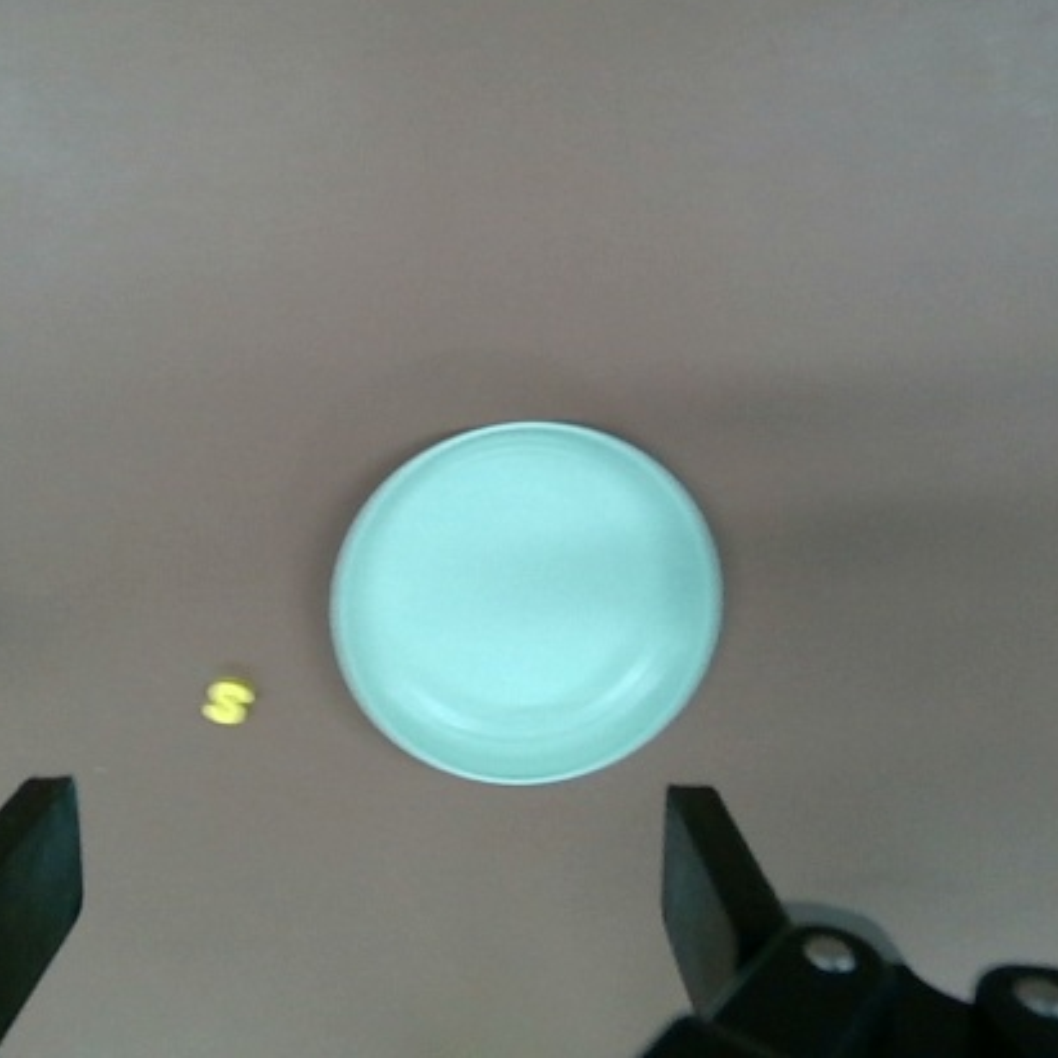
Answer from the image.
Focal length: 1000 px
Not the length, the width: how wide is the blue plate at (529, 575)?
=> 19.9 cm.
